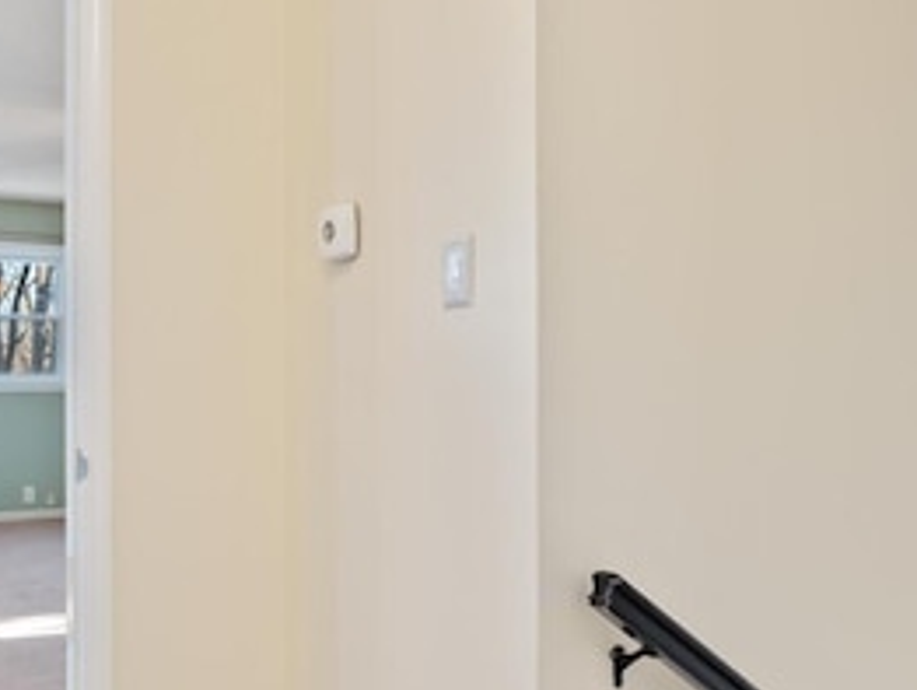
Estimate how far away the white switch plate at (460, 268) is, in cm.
166.6
